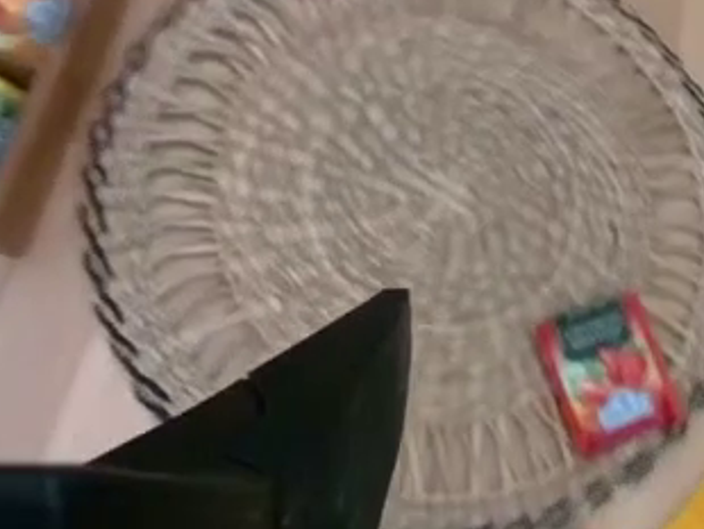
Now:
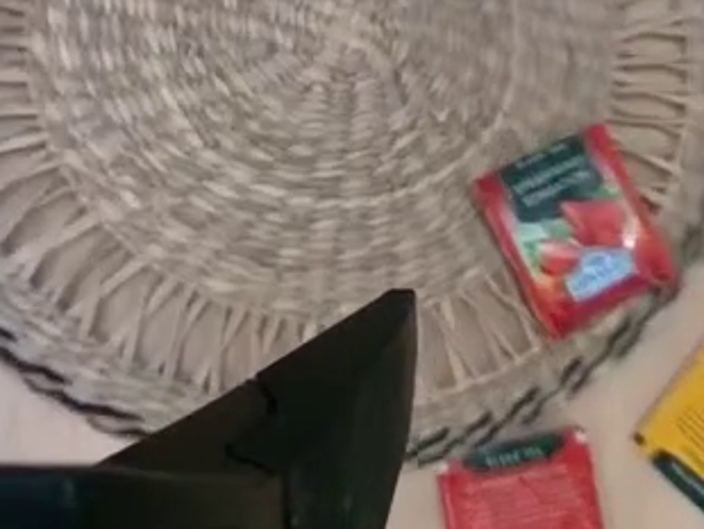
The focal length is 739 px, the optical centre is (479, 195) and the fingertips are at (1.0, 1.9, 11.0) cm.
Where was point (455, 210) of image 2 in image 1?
[516, 344]
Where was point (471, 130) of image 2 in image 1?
[534, 283]
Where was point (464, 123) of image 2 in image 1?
[529, 277]
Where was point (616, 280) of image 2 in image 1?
[636, 417]
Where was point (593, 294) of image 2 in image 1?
[618, 426]
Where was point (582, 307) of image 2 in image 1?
[608, 436]
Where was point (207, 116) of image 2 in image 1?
[339, 247]
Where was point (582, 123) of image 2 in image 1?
[620, 289]
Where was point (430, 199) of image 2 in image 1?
[498, 333]
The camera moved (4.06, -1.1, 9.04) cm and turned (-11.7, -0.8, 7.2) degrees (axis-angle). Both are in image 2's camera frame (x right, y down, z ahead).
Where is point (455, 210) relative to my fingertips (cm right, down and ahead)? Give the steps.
In image 1: (516, 344)
Lens distortion: small
Without the rotation = (516, 344) rotated by (11.7, 0.8, -7.2) degrees = (534, 185)
Parallax in x = 534 - 455 = 79 px
Pixels from centre = 534 - 479 = 55 px
Depth = (focal length × move right - pixels from centre × move ahead) / parallax = (739 × 4.06 - 55 × 9.04) / 79 = (3000.34 - 497.2) / 79 = 2503.14 / 79 = 31.7 cm
Right of the camera = (x - centre x) × depth / focal length = (455 - 479) × 31.7 / 739 = -1.0 cm
Down from the camera = (y - centre y) × depth / focal length = (210 - 195) × 31.7 / 739 = 0.6 cm
From the fingertips = (right, down, depth) - fingertips = (-1.0, 0.6, 31.7) - (1.0, 1.9, 11.0) = (-2.0, -1.3, 20.7) cm
Between the fingers? no
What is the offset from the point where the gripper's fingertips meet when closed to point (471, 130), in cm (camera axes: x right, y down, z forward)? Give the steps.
In image 1: (534, 283)
Lens distortion: small
Without the rotation = (534, 283) rotated by (11.7, 0.8, -7.2) degrees = (545, 124)
Parallax in x = 545 - 471 = 74 px
Pixels from centre = 545 - 479 = 66 px
Depth = (focal length × move right - pixels from centre × move ahead) / parallax = (739 × 4.06 - 66 × 9.04) / 74 = (3000.34 - 596.64) / 74 = 2403.7 / 74 = 32.5 cm
Right of the camera = (x - centre x) × depth / focal length = (471 - 479) × 32.5 / 739 = -0.4 cm
Down from the camera = (y - centre y) × depth / focal length = (130 - 195) × 32.5 / 739 = -2.9 cm
From the fingertips = (right, down, depth) - fingertips = (-0.4, -2.9, 32.5) - (1.0, 1.9, 11.0) = (-1.4, -4.8, 21.5) cm
Between the fingers? no
